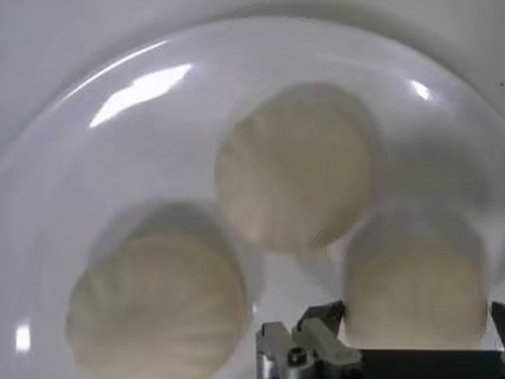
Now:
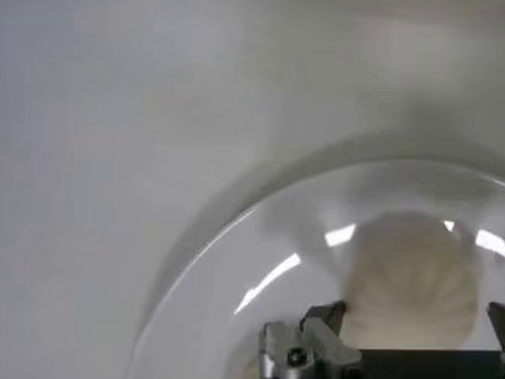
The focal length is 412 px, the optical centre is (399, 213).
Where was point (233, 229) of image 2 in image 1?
[93, 88]
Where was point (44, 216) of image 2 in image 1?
out of view
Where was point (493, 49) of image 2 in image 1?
out of view
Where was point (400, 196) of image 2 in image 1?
[287, 62]
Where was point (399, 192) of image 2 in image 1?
[285, 57]
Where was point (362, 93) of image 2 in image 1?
out of view
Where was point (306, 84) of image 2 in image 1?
out of view
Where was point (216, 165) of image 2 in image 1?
[84, 30]
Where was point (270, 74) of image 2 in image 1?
out of view
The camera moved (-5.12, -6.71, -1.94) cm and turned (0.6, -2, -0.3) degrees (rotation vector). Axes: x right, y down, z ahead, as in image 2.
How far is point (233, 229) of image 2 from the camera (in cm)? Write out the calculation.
Same point in image 1: (93, 88)
Lens distortion: small
Without the rotation = (93, 88) rotated by (-0.6, 2, 0.3) degrees = (116, 94)
Disparity in y = 94 - 229 = -135 px
Pixels from centre = 94 - 213 = -119 px
Depth = (focal length × move down - pixels from centre × move ahead) / disparity = (412 × (-6.71) - (-119) × (-1.94)) / (-135) = (-2764.52 - 230.86) / (-135) = -2995.38 / (-135) = 22.2 cm
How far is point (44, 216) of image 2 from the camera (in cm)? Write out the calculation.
Same point in image 1: out of view, so can't triangulate
Estimated depth ≈ 23.4 cm
